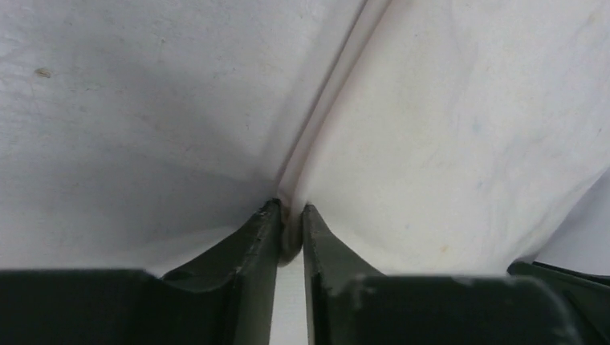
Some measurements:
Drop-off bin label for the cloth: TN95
### Which one is closer up, the spot at [205, 2] or the spot at [570, 131]?
spot at [205, 2]

### depth of the spot at [375, 51] relative to the spot at [260, 320], how much more
Use millimetres.
38

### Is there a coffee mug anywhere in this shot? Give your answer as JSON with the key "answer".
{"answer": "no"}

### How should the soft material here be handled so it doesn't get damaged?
Grip the fold gently and lift it slowly so the fabric doesn't snag or stretch.

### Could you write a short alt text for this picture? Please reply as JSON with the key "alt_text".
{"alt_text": "Close-up of dark gripper fingers at a fold in pale fabric"}

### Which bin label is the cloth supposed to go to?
The cloth should go to the bin labelled TN95.

### Which one is less deep in the scene, the point at [461, 134] or the spot at [233, 134]?
spot at [233, 134]

